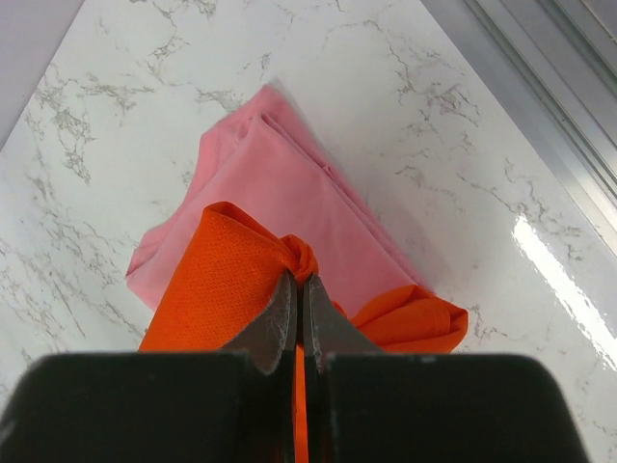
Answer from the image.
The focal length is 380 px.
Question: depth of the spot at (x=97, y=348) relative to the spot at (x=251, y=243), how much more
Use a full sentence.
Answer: The range offset of the spot at (x=97, y=348) beyond the spot at (x=251, y=243) is 31.7 cm.

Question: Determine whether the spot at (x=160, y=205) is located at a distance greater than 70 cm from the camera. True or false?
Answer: false

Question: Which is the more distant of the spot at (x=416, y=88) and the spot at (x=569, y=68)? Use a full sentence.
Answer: When the spot at (x=416, y=88) and the spot at (x=569, y=68) are compared by camera distance, the farther is the spot at (x=416, y=88).

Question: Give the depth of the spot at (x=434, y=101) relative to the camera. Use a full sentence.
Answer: The spot at (x=434, y=101) has a depth from the camera of 25.6 cm.

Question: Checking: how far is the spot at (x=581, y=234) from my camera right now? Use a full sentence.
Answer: The camera's distance to the spot at (x=581, y=234) comes out to 23.1 cm.

